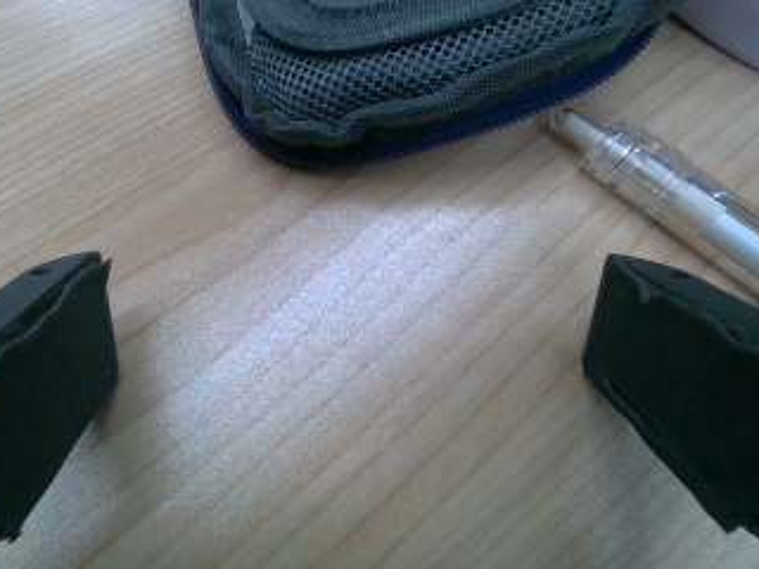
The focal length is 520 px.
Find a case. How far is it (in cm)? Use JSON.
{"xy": [409, 60], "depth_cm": 10.4}
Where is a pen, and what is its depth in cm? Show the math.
Position in the image: (691, 214)
Edges: (677, 236), (717, 180)
Size in pixels = √((717 − 677)² + (236 − 180)²) = 69 px
Physical size ≈ 1.4 cm
Depth = focal length × physical size / size in pixels = 520 × 1.4 / 69 = 10.6 cm
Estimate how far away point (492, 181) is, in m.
0.115
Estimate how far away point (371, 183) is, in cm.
11.4
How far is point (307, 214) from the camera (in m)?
0.110
